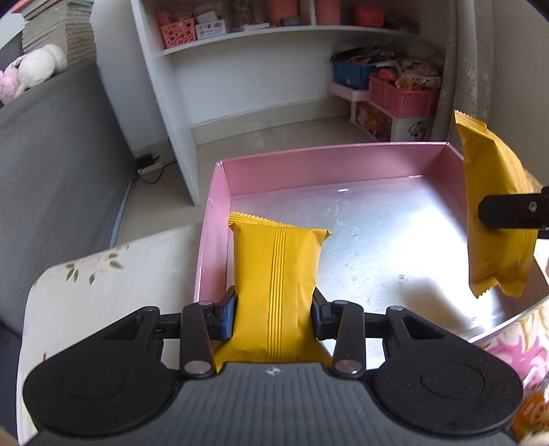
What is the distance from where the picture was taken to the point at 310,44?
81.4 cm

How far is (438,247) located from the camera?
19.1 centimetres

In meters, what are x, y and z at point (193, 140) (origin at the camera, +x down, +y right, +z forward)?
(-0.372, -0.317, 0.942)

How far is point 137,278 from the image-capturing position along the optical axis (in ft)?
0.68

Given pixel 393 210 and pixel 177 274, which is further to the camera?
pixel 393 210

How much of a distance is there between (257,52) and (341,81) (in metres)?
0.36

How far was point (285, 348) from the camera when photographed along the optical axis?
0.344ft

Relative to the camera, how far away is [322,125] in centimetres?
102.7

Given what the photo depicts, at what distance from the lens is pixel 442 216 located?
214 millimetres

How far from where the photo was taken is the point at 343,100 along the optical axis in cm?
102.1

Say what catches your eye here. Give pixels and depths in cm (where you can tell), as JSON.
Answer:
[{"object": "yellow snack packet", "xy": [276, 274], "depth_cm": 13.0}, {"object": "plush toy", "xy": [38, 67]}, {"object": "pink box", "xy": [329, 161], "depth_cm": 24.1}, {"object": "grey sofa", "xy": [51, 172]}]

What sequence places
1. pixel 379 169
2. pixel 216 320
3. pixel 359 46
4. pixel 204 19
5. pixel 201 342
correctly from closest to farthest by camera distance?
pixel 201 342 → pixel 216 320 → pixel 379 169 → pixel 204 19 → pixel 359 46

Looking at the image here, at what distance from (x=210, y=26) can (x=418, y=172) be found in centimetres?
76.4

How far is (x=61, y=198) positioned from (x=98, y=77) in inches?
19.71

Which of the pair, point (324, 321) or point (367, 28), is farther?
point (367, 28)

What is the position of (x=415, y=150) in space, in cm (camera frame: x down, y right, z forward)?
(-9.1, 15.6, 23.9)

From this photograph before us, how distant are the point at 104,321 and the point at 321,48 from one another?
1.12 meters

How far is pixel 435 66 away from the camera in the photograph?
59.6 cm
